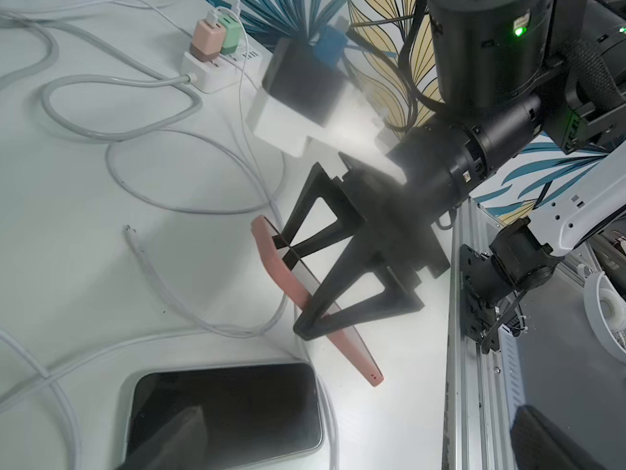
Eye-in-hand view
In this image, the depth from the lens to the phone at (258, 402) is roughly 27.4 cm.
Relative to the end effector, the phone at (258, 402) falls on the left.
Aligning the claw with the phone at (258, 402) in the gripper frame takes 8.4 cm to the left and 15.3 cm down.
